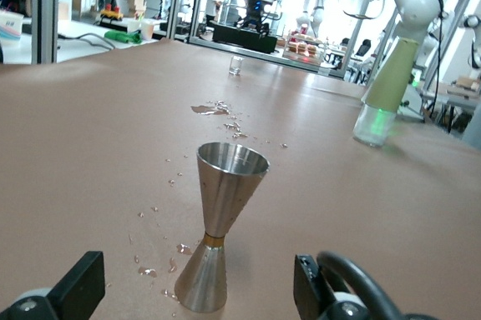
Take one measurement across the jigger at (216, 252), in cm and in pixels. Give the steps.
True size ~ 12.5 cm
Endpoints: (207, 312), (235, 144)
Size in the image = sqrt((235 - 207)**2 + (312 - 144)**2) = 170 px
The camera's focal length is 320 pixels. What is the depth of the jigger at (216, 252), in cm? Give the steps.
Distance = focal length * true size / size in the image = 320 * 12.5 / 170 = 23.5 cm
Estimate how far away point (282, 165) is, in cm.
51.7
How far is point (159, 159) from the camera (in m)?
0.444
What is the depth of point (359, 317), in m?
0.100
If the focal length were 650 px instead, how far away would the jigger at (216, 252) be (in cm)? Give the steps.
Distance = focal length * true size / size in the image = 650 * 12.5 / 170 = 47.8 cm
